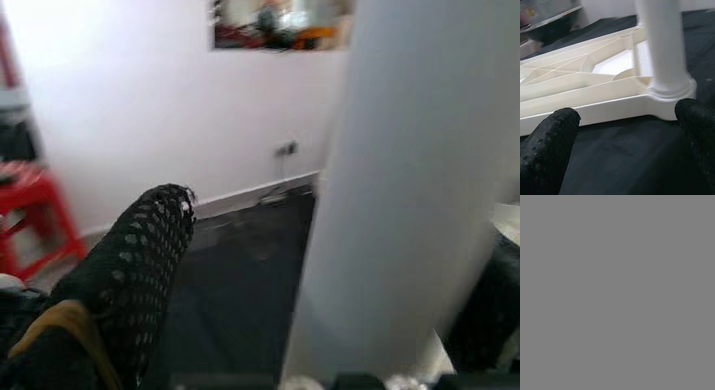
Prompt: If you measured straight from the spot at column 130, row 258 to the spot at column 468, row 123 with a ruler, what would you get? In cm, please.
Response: 7.3

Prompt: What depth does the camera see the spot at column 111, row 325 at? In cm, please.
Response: 6.4

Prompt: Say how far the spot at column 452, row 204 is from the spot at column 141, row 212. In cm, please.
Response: 6.9

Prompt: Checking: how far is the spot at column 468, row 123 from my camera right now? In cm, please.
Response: 6.5

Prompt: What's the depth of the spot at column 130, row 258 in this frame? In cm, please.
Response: 6.7

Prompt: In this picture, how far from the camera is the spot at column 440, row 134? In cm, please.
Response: 6.6

